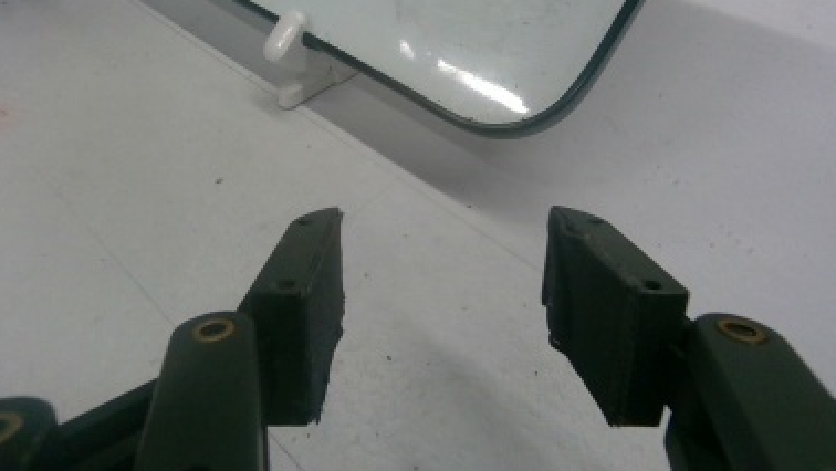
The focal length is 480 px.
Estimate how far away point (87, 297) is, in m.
0.155
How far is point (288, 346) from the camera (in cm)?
7.2
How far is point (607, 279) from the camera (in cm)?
7.7
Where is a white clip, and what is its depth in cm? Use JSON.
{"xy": [319, 69], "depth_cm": 20.9}
